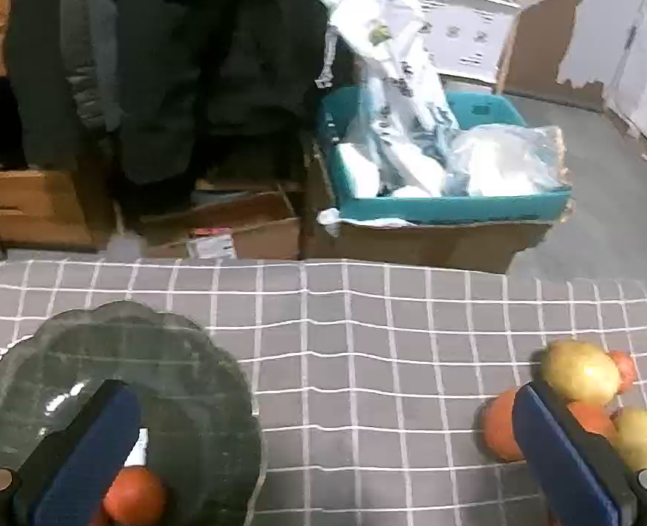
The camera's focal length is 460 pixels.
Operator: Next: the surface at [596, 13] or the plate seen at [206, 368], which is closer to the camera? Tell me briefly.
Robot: the plate seen at [206, 368]
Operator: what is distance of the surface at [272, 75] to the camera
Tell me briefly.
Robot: Its depth is about 0.598 metres.
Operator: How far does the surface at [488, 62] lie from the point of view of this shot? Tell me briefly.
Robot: Roughly 0.742 metres.
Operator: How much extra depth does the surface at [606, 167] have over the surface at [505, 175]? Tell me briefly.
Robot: 0.745 metres.
